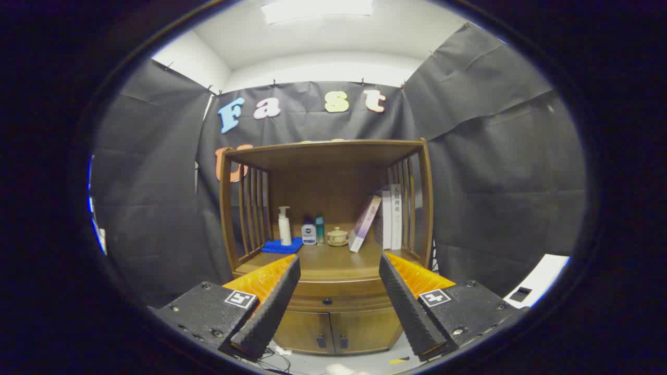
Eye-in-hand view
Q: How far off is the lidded pot from whoever took this picture? Report lengths in cm. Answer null if you can't see it.
A: 64.0 cm
Q: cloth visible? Write 1 for yes and 0 for no.
A: 1
